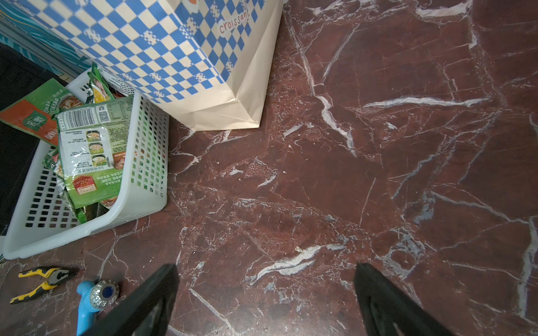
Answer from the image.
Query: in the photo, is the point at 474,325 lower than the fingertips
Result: Yes
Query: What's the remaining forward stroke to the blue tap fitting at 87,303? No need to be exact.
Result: 11cm
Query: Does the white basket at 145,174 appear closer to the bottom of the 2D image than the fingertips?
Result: No
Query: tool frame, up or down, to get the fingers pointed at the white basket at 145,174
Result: Down
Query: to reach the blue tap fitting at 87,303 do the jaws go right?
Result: No
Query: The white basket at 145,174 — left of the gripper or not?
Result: Yes
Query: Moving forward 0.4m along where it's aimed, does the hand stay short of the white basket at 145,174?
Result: No
